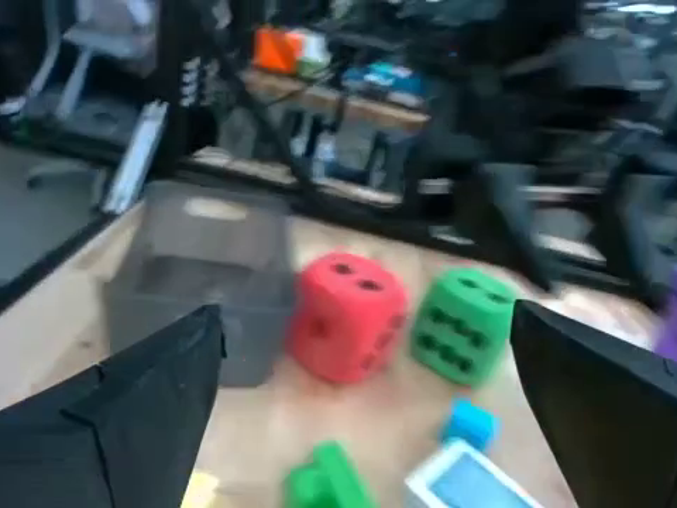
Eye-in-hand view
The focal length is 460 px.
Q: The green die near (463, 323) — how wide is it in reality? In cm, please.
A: Roughly 7.7 cm
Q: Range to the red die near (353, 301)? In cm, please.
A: Roughly 34.9 cm
